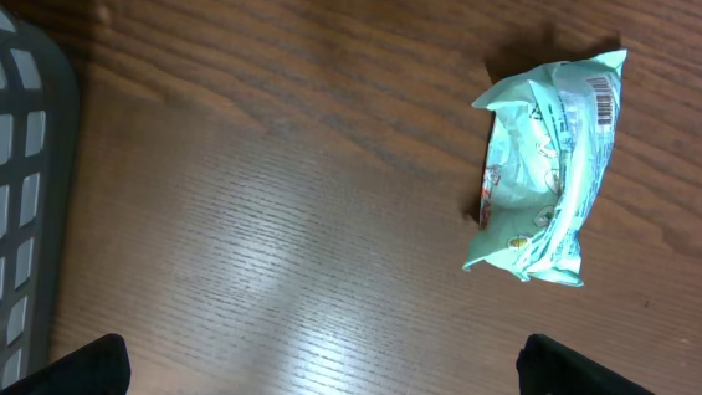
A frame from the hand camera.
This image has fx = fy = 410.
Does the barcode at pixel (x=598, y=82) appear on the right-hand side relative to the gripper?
Yes
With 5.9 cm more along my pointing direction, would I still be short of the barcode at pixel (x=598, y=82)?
Yes
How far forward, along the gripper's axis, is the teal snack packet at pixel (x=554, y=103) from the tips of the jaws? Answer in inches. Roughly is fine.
Around 5 in forward.
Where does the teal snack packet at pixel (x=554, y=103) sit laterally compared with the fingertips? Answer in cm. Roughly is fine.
My estimate is 11 cm right.
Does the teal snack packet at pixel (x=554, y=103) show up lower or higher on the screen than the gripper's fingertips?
The teal snack packet at pixel (x=554, y=103) is higher in the photo.
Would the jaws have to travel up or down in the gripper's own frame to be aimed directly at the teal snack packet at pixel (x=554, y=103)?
Move the gripper up.
